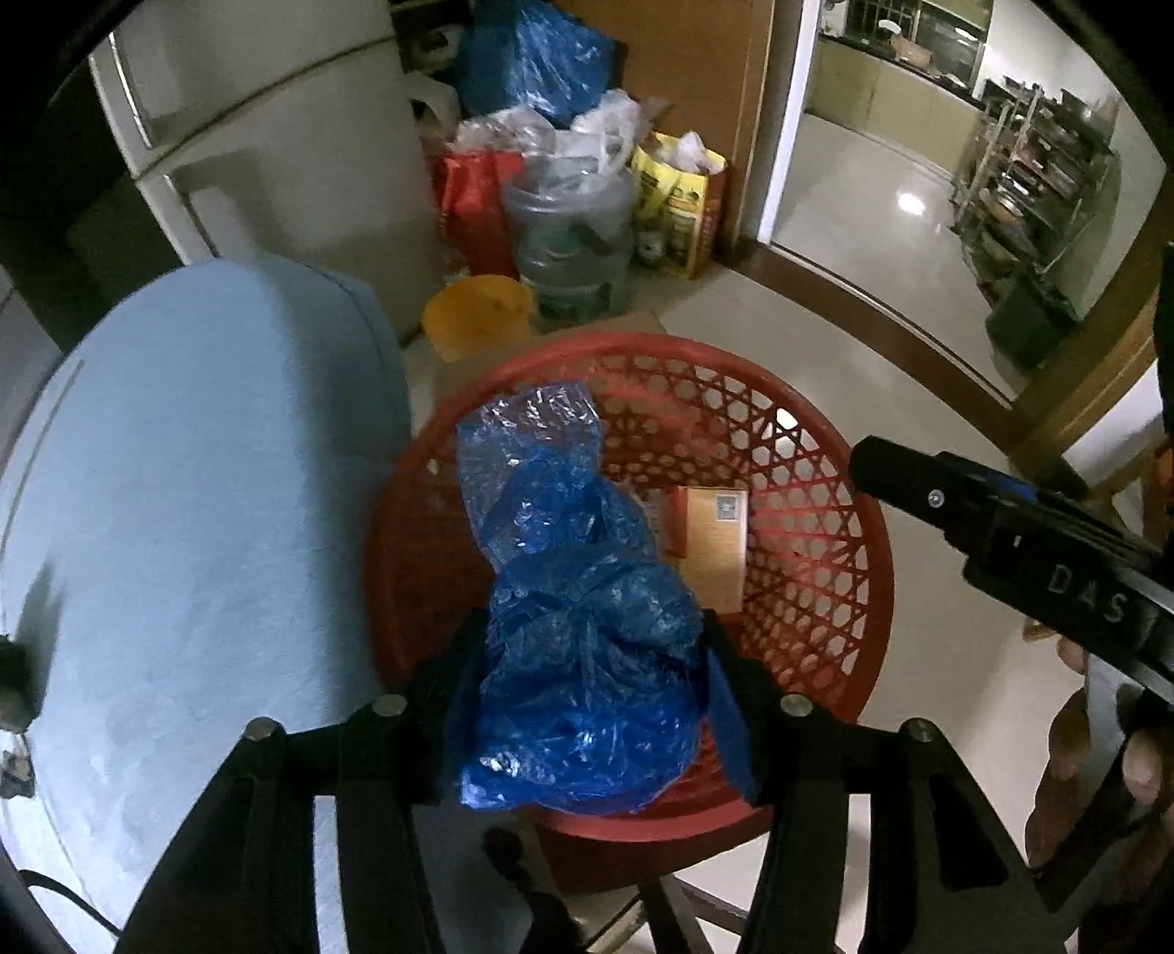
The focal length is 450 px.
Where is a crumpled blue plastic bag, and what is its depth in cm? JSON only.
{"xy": [543, 507], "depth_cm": 14.1}
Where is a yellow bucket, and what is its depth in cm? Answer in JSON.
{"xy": [478, 316], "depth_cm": 79.1}
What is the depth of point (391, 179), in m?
0.656
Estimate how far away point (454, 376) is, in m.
0.388
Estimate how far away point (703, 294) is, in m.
1.043
